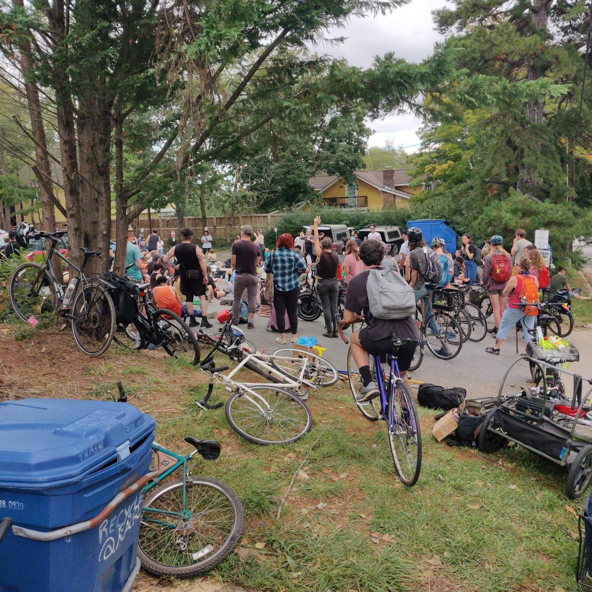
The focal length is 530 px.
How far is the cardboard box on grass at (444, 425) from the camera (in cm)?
510.5
